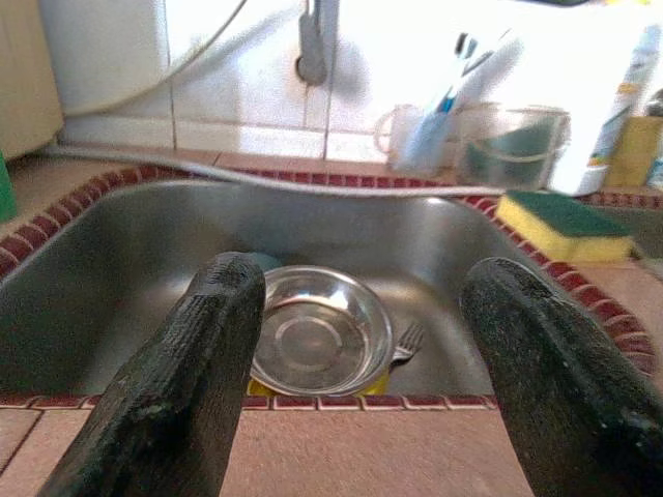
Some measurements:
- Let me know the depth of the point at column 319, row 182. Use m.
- 0.474 meters
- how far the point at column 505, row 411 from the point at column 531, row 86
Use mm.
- 535 millimeters
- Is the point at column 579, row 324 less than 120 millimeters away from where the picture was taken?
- Yes
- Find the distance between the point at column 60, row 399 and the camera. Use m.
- 0.170 meters
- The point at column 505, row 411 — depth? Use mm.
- 84 millimeters
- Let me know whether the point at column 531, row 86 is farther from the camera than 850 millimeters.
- No
